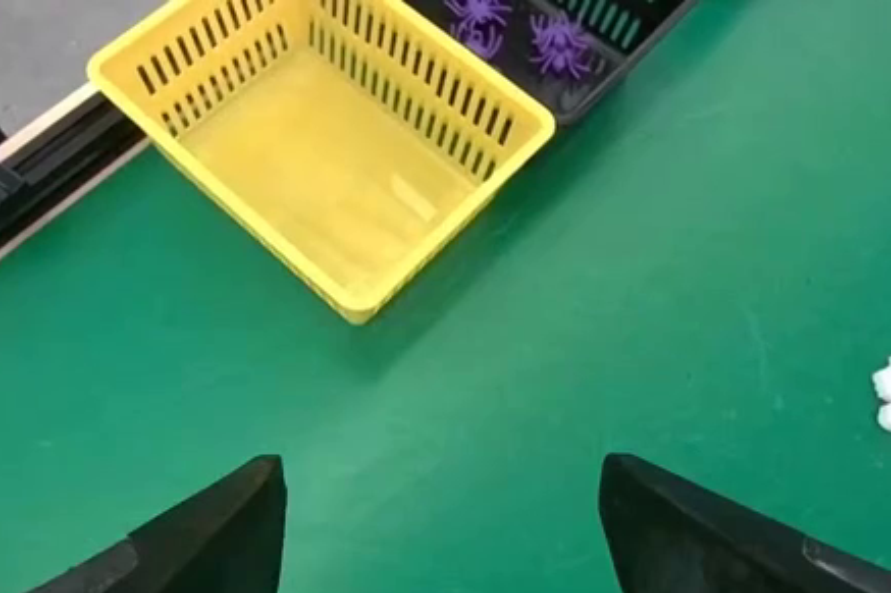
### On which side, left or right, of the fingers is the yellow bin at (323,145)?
left

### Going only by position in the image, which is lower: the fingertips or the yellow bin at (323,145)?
the fingertips

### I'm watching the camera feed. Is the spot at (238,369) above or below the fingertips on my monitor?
above

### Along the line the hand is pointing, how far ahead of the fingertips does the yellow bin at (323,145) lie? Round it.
22 centimetres

